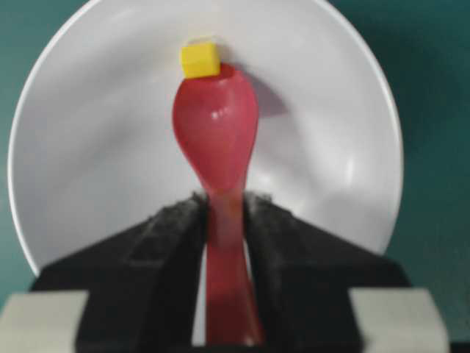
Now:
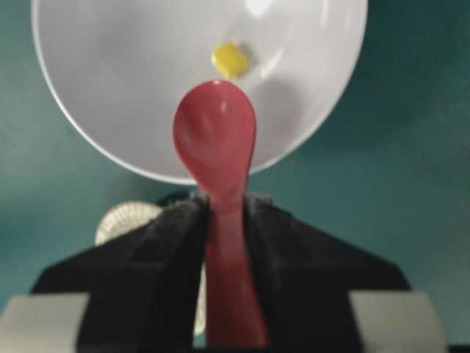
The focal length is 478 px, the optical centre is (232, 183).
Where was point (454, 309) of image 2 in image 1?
out of view
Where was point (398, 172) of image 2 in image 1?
out of view
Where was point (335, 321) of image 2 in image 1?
on the gripper
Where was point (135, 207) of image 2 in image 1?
out of view
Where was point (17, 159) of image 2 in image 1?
out of view
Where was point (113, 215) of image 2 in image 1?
out of view
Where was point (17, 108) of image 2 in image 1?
out of view
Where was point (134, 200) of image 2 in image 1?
out of view
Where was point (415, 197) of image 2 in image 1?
out of view
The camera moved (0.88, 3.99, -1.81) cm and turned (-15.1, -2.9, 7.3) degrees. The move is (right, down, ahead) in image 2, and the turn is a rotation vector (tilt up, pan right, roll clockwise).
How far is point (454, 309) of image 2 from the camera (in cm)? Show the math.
Match in image 1: out of view, so can't triangulate
Estimated depth ≈ 25.2 cm
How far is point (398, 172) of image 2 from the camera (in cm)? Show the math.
Match in image 1: out of view, so can't triangulate
Estimated depth ≈ 23.9 cm
